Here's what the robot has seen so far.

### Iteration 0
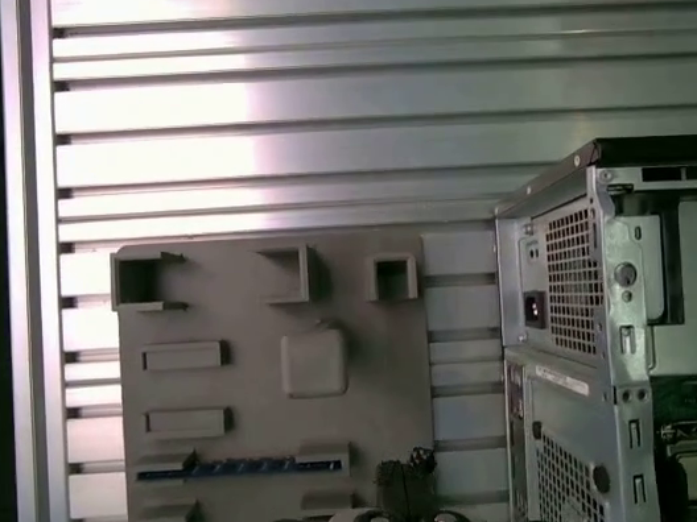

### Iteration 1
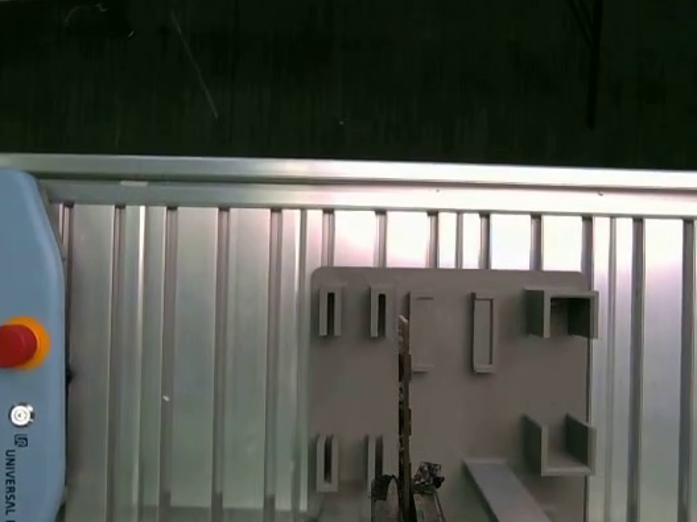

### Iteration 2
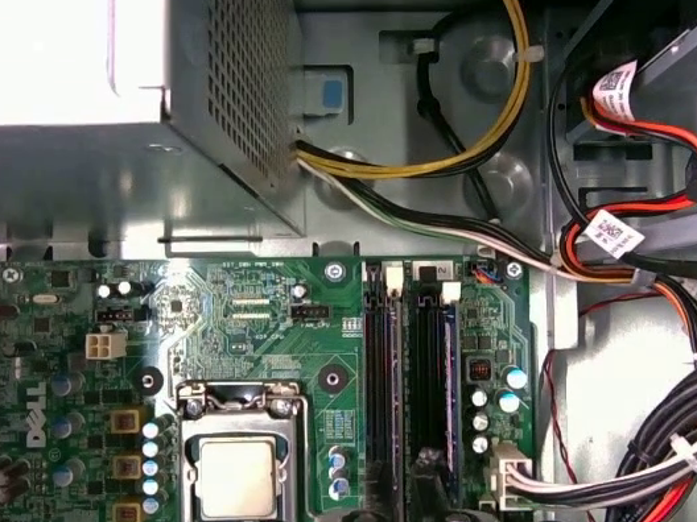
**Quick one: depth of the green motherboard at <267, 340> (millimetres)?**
212

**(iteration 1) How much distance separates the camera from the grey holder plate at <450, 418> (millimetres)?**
382

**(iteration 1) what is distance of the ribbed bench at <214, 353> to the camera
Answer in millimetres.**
395

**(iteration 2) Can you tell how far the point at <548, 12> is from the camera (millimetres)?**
220

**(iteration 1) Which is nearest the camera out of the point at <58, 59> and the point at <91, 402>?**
point at <91, 402>

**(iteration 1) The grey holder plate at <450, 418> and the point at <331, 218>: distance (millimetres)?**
175

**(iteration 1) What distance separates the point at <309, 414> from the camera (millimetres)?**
385

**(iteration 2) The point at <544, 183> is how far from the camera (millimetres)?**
220

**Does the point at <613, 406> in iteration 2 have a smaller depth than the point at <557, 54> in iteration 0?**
Yes

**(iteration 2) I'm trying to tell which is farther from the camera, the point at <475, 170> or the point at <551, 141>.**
point at <475, 170>

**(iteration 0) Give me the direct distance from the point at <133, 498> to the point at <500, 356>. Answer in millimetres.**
279

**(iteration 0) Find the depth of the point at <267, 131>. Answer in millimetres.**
389

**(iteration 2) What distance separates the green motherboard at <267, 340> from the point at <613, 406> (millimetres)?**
151

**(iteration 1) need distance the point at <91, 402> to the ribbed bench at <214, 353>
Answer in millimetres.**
100

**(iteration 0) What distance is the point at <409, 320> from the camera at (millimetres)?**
371

